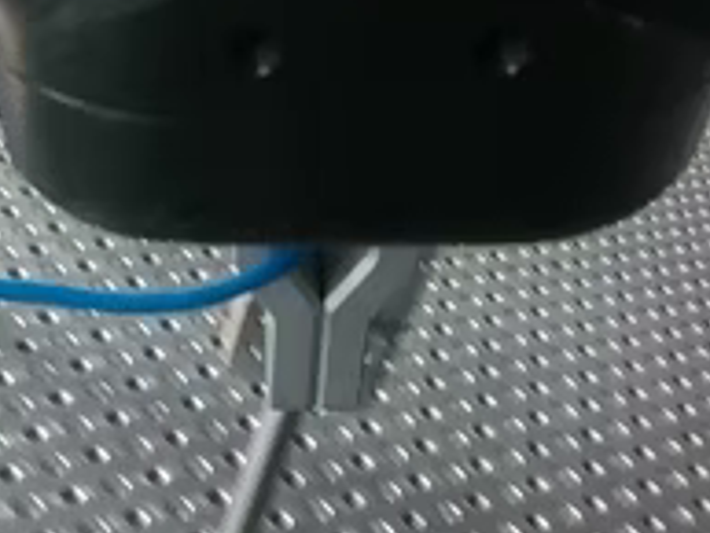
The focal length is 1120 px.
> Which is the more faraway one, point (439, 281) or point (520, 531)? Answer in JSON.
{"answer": "point (439, 281)"}
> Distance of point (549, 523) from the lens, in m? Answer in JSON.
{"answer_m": 0.374}
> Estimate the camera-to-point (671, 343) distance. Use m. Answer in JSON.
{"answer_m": 0.507}
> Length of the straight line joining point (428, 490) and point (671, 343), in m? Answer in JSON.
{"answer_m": 0.182}
